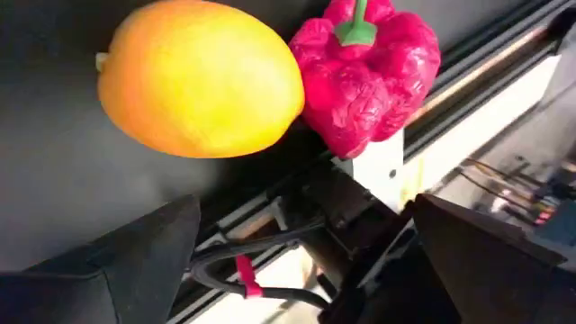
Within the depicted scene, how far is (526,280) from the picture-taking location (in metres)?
0.064

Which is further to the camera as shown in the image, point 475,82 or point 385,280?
point 475,82

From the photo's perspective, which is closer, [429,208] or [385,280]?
[429,208]

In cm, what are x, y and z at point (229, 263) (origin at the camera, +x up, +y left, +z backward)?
(-7.9, 4.4, -22.8)

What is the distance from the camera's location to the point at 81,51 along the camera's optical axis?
0.120m

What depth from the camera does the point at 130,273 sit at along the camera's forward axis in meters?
0.065

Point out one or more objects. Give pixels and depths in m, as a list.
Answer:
- red pepper [364,67]: 0.142 m
- orange fruit [200,79]: 0.103 m

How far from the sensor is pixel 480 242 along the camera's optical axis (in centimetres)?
7.7

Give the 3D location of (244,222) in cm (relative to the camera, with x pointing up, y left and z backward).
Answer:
(-4.3, 3.0, -21.2)

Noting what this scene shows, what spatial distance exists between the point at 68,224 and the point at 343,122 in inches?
6.02

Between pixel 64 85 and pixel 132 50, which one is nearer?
pixel 132 50

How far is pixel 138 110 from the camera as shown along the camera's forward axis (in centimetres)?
10.6

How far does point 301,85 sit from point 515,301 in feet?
0.352

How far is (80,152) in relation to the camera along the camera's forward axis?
0.139 metres

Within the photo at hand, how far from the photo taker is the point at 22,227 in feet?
0.466

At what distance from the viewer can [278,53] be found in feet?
0.390

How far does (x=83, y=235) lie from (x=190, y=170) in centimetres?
6.7

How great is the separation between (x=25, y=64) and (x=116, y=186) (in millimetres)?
69
